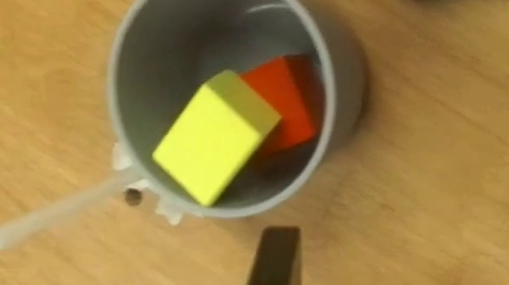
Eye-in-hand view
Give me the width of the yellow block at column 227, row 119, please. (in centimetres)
2.8 centimetres
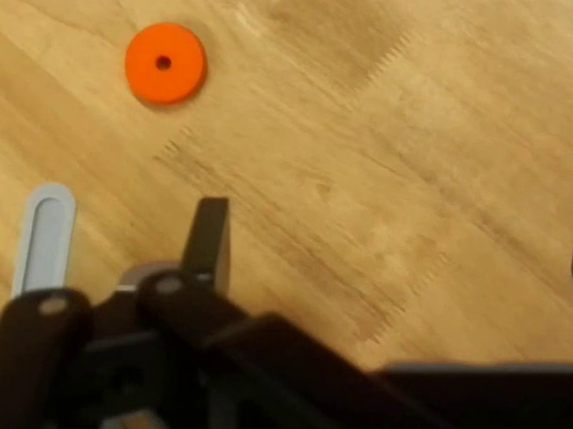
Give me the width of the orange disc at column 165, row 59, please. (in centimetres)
3.7 centimetres
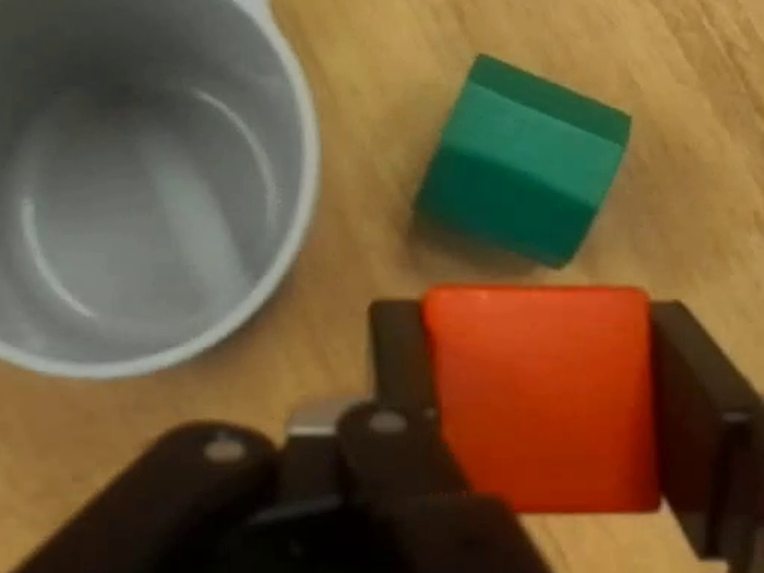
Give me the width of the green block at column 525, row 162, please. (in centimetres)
3.7 centimetres
